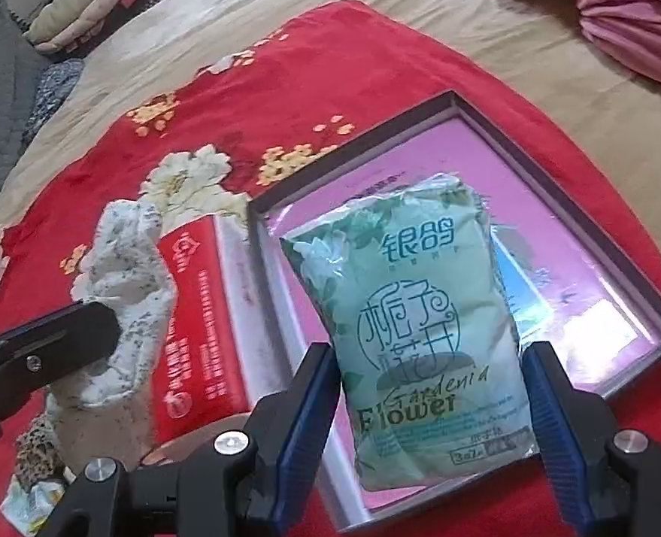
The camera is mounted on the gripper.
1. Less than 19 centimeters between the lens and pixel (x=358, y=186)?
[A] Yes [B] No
[B]
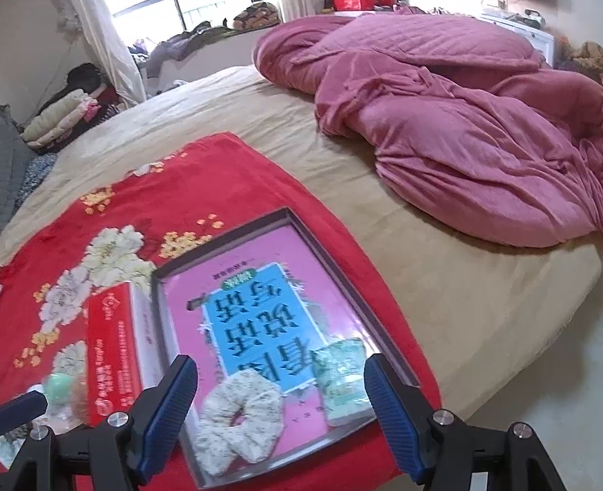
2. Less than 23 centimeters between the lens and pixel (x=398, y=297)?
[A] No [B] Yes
[A]
